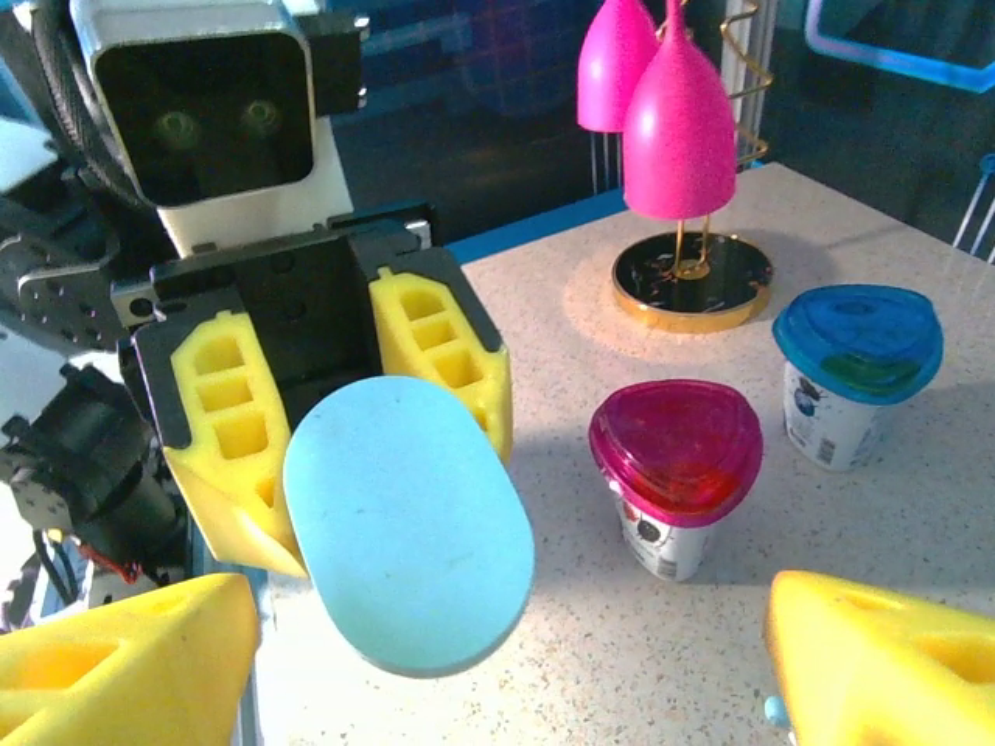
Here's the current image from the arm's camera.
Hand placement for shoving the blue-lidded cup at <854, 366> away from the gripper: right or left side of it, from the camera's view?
left
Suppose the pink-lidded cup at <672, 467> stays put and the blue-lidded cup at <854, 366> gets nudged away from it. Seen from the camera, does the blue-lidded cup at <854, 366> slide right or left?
right
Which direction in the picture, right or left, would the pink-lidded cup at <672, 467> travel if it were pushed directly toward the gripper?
left
